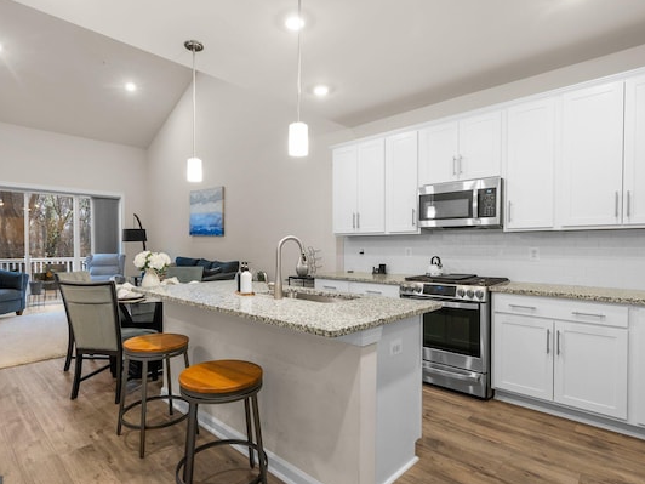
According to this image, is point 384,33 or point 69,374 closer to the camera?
point 384,33

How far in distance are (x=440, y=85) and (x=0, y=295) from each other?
270 inches

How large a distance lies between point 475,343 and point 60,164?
25.8ft

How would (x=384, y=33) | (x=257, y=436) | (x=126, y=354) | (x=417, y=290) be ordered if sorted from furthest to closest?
(x=417, y=290) > (x=384, y=33) > (x=126, y=354) > (x=257, y=436)

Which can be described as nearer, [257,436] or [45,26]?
[257,436]

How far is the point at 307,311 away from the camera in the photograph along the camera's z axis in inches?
72.0

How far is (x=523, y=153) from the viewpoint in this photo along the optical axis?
10.4 ft

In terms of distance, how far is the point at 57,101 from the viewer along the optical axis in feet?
21.7

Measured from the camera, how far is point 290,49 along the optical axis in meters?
2.94

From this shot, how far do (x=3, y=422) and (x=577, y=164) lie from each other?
4511 millimetres

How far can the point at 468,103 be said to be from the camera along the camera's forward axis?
3802mm

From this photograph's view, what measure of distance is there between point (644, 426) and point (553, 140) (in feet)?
6.60

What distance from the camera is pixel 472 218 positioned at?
134 inches

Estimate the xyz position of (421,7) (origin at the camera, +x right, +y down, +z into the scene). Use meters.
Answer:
(0.63, -1.49, 2.50)

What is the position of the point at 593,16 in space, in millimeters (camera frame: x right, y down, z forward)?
(1760, -1468, 2596)

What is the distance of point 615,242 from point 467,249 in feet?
3.71

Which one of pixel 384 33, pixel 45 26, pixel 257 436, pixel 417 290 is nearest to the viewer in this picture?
pixel 257 436

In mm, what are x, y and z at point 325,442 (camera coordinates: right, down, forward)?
(12, 959, 1842)

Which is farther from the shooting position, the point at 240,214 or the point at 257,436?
the point at 240,214

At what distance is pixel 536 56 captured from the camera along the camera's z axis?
10.3 feet

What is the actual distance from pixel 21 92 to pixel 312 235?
557 centimetres

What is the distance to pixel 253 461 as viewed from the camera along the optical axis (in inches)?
84.5

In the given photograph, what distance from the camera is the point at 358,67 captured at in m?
3.29
